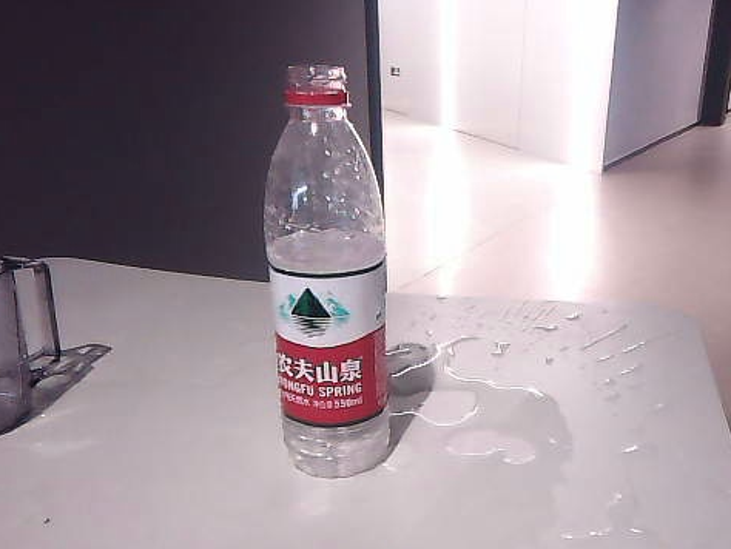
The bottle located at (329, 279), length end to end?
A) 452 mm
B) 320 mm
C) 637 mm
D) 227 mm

D

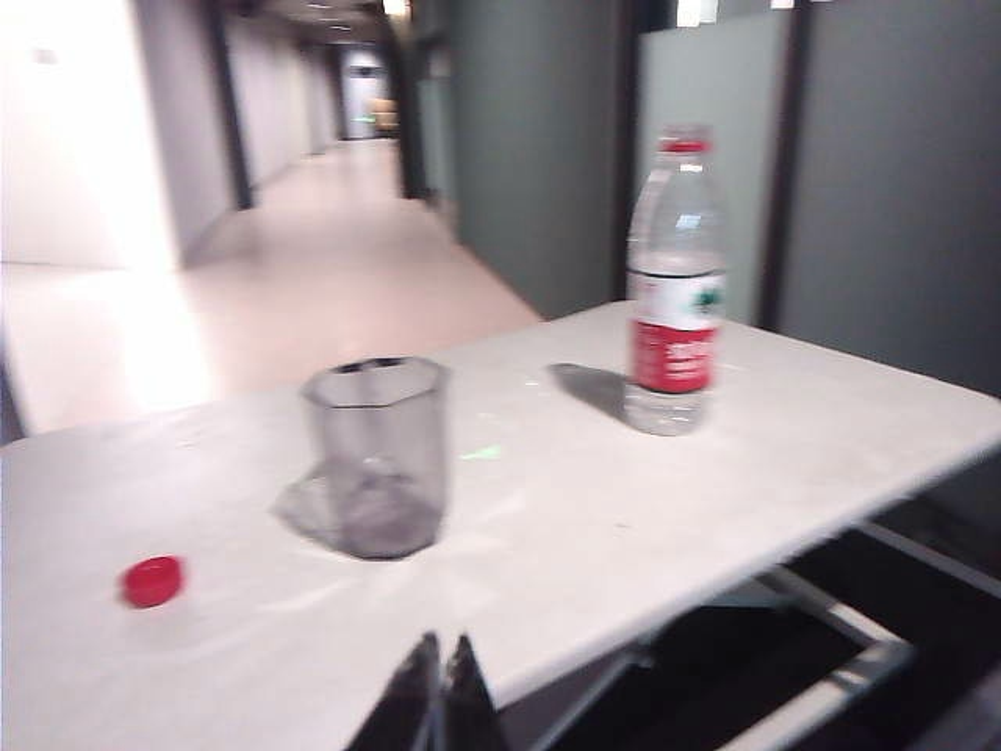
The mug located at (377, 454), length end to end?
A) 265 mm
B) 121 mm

B

